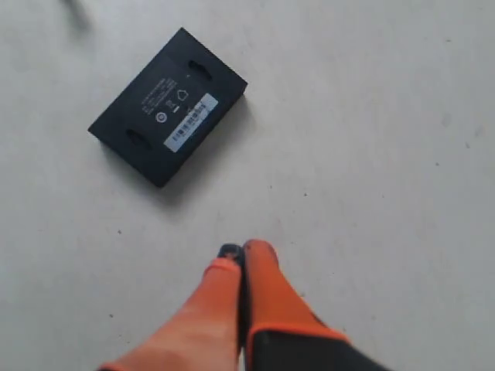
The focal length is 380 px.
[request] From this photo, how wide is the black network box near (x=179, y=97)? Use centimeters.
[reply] 5.1 centimeters.
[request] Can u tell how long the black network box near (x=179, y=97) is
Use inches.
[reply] 3.1 inches.
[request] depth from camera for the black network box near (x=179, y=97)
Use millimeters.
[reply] 219 millimeters.
